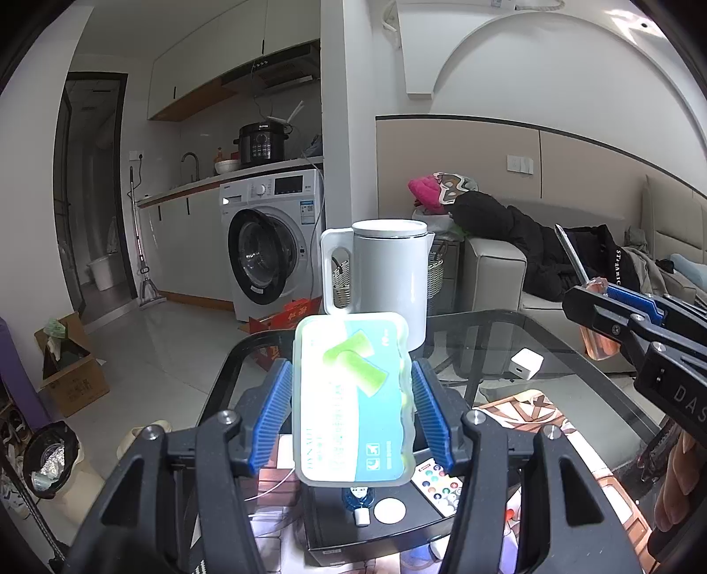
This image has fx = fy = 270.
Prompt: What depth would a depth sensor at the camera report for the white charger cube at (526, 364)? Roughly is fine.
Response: I'd estimate 0.37 m.

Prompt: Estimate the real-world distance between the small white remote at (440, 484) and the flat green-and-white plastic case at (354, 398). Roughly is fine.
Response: They're about 0.21 m apart.

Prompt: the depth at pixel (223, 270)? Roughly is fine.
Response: 1.59 m.

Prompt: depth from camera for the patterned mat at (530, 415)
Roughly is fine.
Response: It's roughly 0.29 m from the lens.

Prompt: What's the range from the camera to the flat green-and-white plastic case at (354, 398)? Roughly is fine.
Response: Approximately 0.11 m.

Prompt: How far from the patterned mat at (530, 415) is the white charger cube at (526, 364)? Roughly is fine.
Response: Best guess: 0.10 m.

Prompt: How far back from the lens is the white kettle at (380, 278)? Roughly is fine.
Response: Around 0.44 m.

